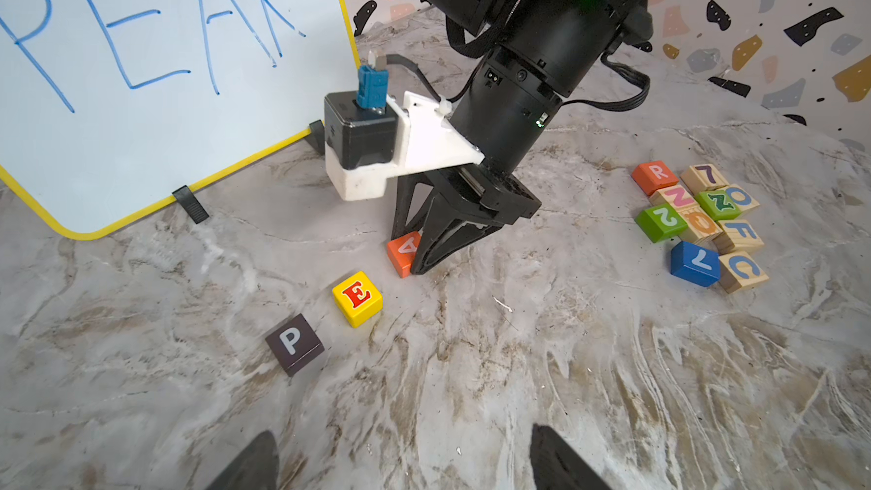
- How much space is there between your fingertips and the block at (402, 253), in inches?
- 7.6 inches.
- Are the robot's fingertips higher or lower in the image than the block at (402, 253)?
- Lower.
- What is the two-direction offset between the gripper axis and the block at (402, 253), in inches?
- 0.2 inches to the left and 1.4 inches down.
